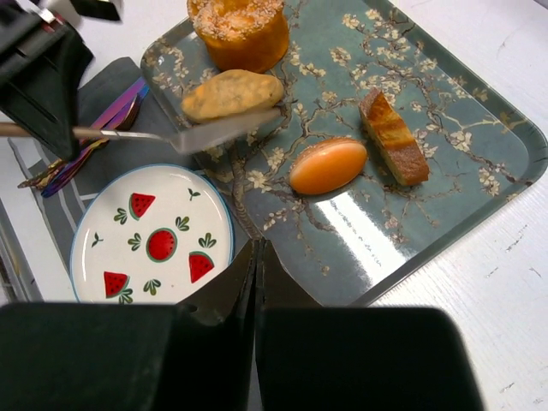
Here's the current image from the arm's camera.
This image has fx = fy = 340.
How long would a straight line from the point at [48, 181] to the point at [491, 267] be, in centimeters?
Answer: Roughly 55.1 centimeters
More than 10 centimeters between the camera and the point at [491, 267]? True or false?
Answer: True
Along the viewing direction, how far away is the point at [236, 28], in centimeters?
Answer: Roughly 36.6 centimeters
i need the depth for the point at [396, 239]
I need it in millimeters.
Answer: Roughly 350 millimeters
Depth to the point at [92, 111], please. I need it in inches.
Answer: Roughly 18.7 inches
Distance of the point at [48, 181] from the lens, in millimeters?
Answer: Roughly 459 millimeters
